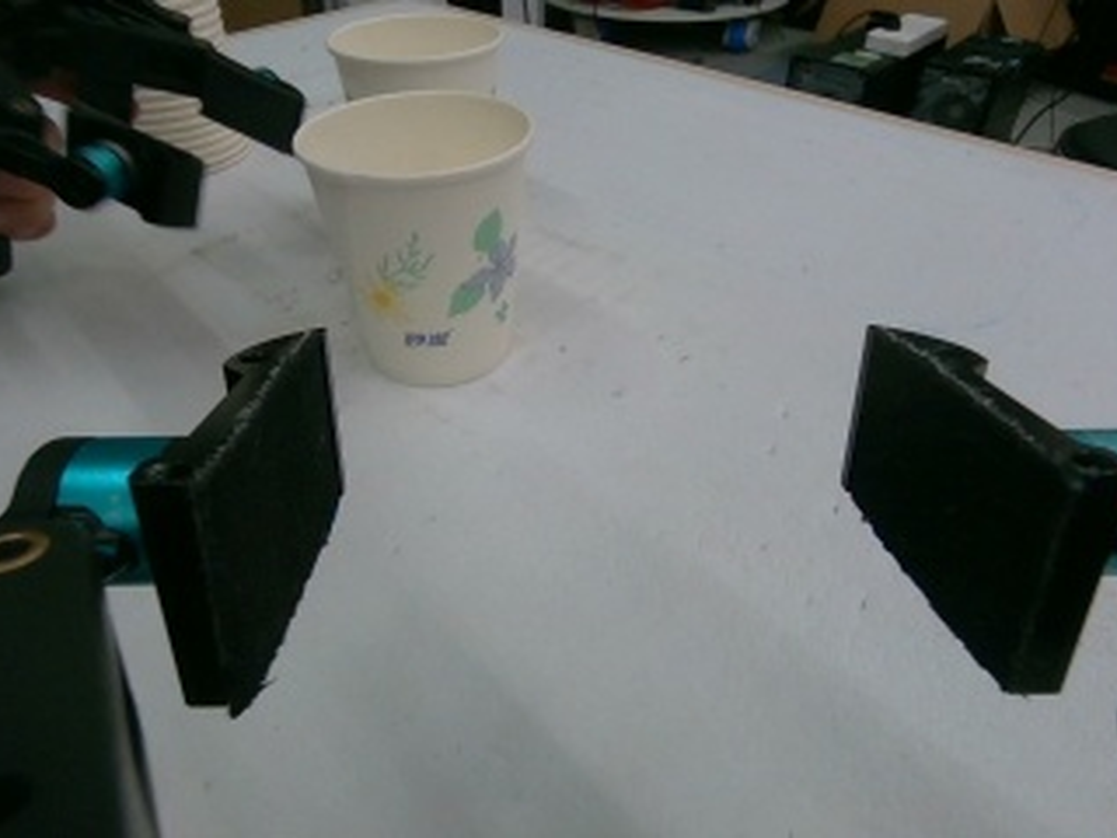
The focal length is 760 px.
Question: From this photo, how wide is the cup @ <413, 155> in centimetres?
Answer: ~5.9 centimeters

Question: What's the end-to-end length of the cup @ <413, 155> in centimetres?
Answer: ~10.3 centimeters

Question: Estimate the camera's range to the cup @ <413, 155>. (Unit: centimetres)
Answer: ~27.6 centimeters

